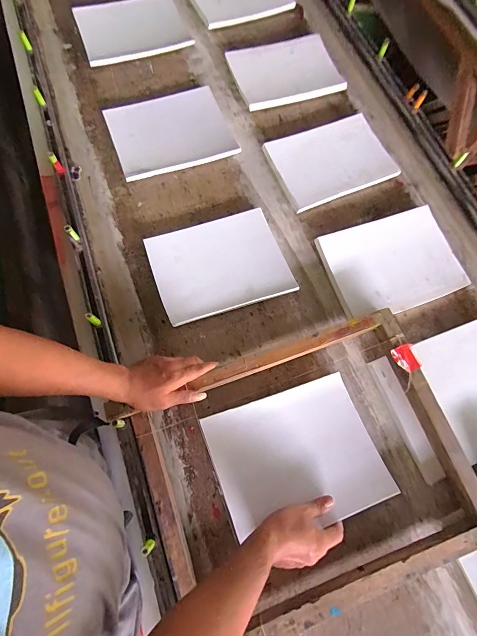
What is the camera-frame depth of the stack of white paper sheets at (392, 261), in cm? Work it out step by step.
Edges: (333, 283), (449, 245)
True size parallel to the image plane ≈ 25.7 cm
Apparent size = √((449 − 333)² + (283 − 245)²) = 122 px
Focal length ≈ 340 px
Distance from the camera = focal length × true size / apparent size = 340 × 25.7 / 122 = 71.6 cm
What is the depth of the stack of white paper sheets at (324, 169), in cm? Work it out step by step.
Edges: (281, 178), (380, 141)
True size parallel to the image plane ≈ 24.7 cm
Apparent size = √((380 − 281)² + (178 − 141)²) = 106 px
Distance from the camera = focal length × true size / apparent size = 340 × 24.7 / 106 = 79.2 cm
